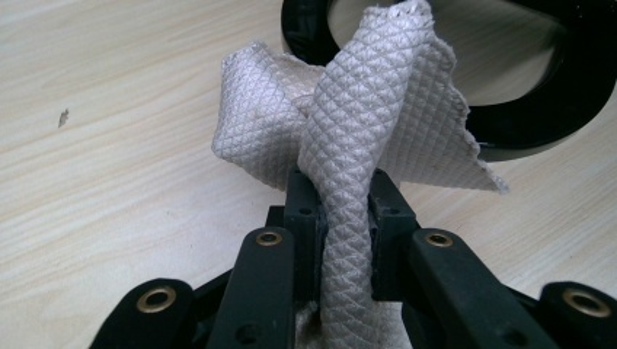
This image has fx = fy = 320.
1. Which is further off, the spot at pixel <345, 294> or the spot at pixel <507, 261>?
A. the spot at pixel <507, 261>
B. the spot at pixel <345, 294>
A
2. Please identify which of the spot at pixel <482, 64> and the white quilted cloth at pixel <349, 167> is nearest the camera.
A. the spot at pixel <482, 64>
B. the white quilted cloth at pixel <349, 167>
B
3. Tell me which of the spot at pixel <86, 284> and the spot at pixel <182, 146> is more distant from the lens.
A. the spot at pixel <182, 146>
B. the spot at pixel <86, 284>
A
4. Who's closer to the camera, the spot at pixel <73, 73> or the spot at pixel <181, 201>?
A. the spot at pixel <73, 73>
B. the spot at pixel <181, 201>
B
